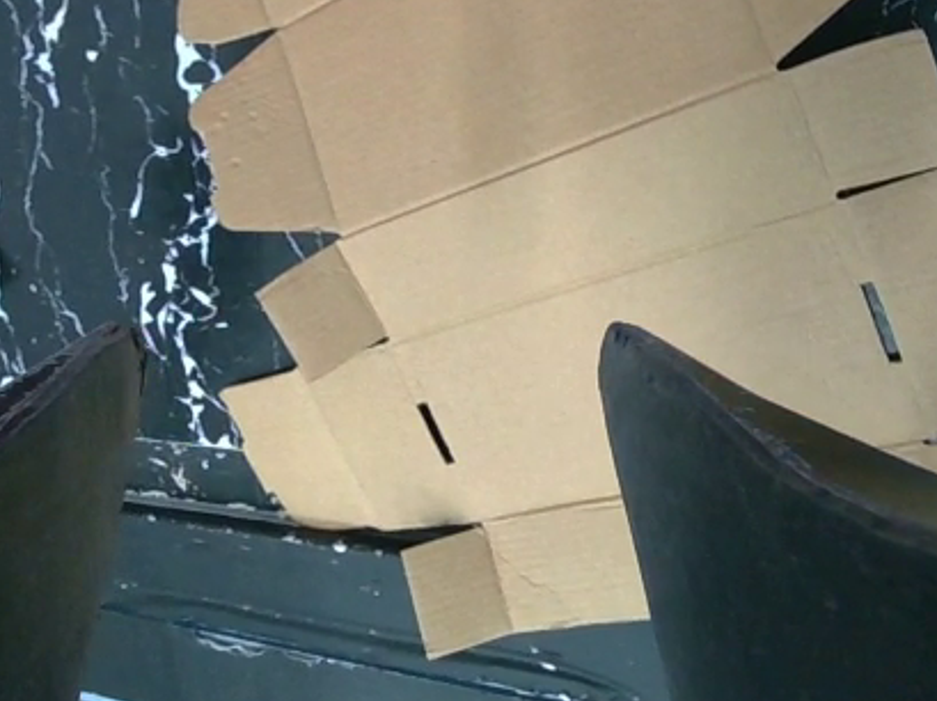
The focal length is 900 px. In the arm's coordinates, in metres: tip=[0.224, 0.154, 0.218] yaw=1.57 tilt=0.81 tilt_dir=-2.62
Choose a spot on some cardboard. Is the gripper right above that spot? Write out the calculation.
Cardboard: at (555, 569)
Where the gripper would land: (638, 193)
Offset right in the image: about -0.027 m
Offset up in the image: about -0.160 m
Image right, in the arm's axes = (cos(yaw), sin(yaw)) = (cos(1.57), sin(1.57)) = (0.001, 1.000)
Image up, in the arm's axes = (-sin(yaw), cos(yaw)) = (-1.000, 0.001)
Move = offset right * image right + offset up * image up = -0.027 * (0.001, 1.000) + (-0.160) * (-1.000, 0.001) = (0.160, -0.027) m
Target = tip + move = (0.224, 0.154) + (0.160, -0.027) = (0.384, 0.127) m
Distance to move = sqrt(0.160^2 + (-0.027)^2) = 0.162 m
Lined up (within 0.02 m)? 0.162 >= 0.02, so no
